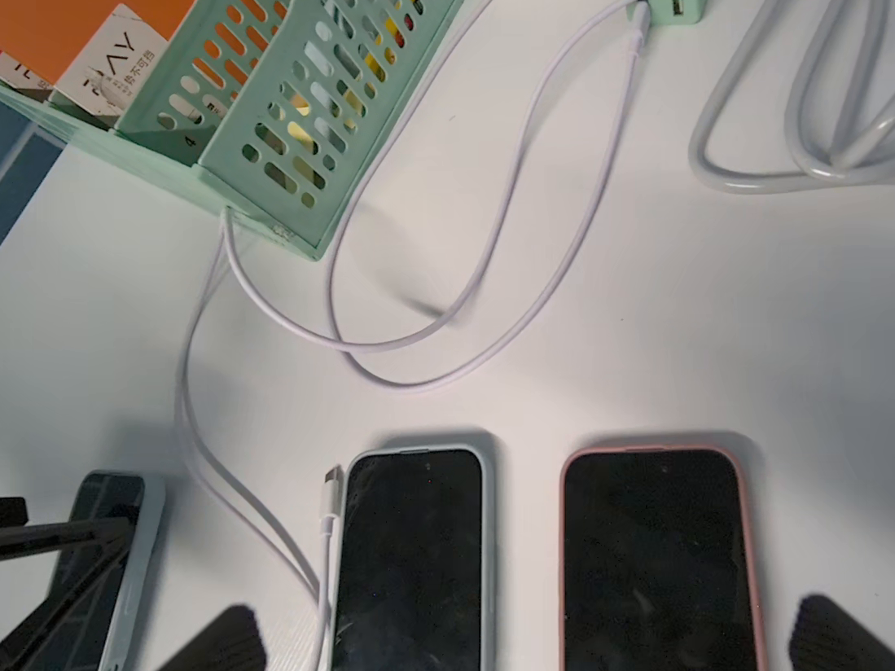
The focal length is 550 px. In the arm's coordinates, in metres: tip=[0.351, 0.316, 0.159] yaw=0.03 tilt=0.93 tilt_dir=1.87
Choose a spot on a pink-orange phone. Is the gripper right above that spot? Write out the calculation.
Pink-orange phone: pixel (658, 606)
Spot straight below the gripper: (632, 592)
Offset right in the picture ~ 0.010 m
Offset up in the picture ~ -0.004 m
Picture right, in the arm's axes = (cos(yaw), sin(yaw)) = (cos(0.03), sin(0.03)) = (1.000, 0.030)
Picture up, in the arm's axes = (-sin(yaw), cos(yaw)) = (-0.030, 1.000)
Move = offset right * picture right + offset up * picture up = 0.010 * (1.000, 0.030) + (-0.004) * (-0.030, 1.000) = (0.010, -0.004) m
New position = tip + move = (0.351, 0.316) + (0.010, -0.004) = (0.361, 0.312) m
Length of the move = sqrt(0.010**2 + (-0.004)**2) = 0.011 m
Lined up (within 0.02 m)? 0.011 < 0.02, so yes
